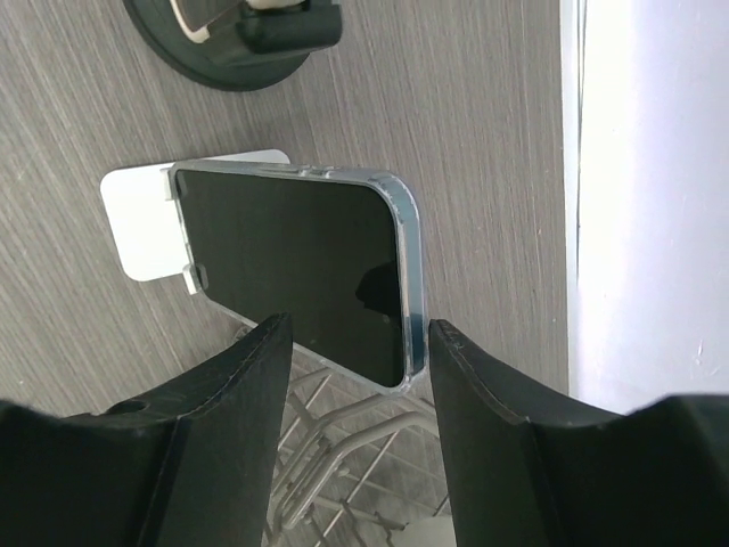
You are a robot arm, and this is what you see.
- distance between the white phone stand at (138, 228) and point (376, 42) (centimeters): 19.5
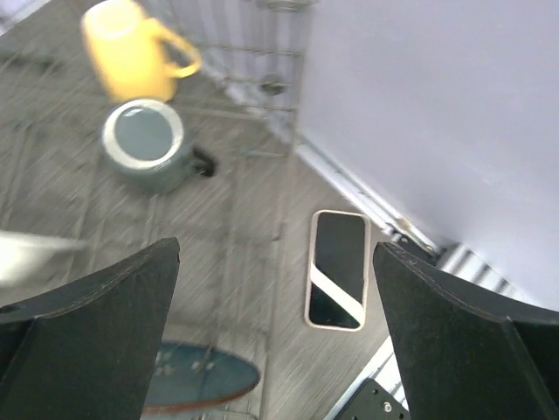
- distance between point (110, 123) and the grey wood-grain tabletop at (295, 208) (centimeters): 24.5
